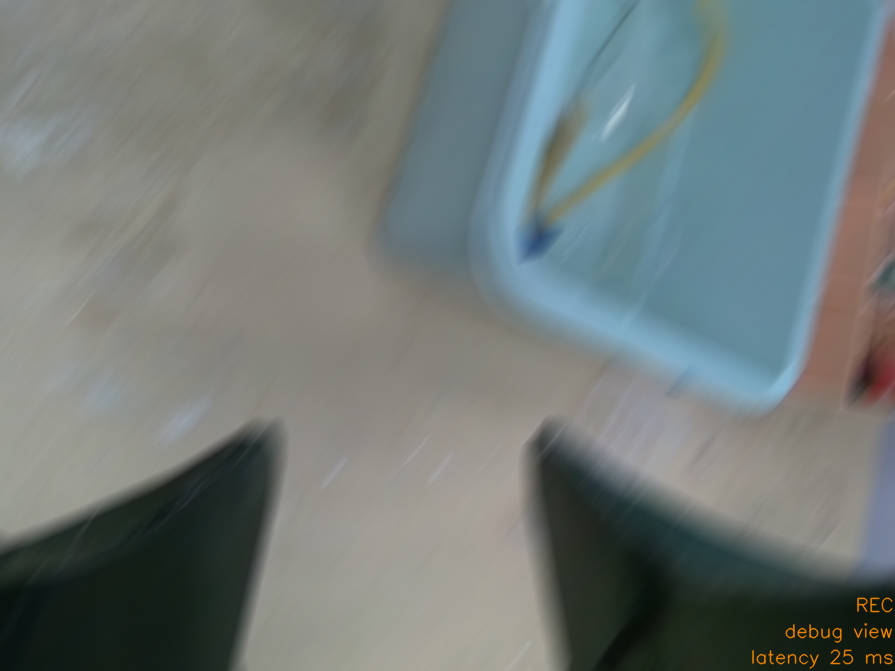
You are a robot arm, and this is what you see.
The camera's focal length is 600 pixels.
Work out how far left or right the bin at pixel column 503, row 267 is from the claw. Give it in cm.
right by 3.2 cm
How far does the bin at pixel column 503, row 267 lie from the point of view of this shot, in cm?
20.5 cm
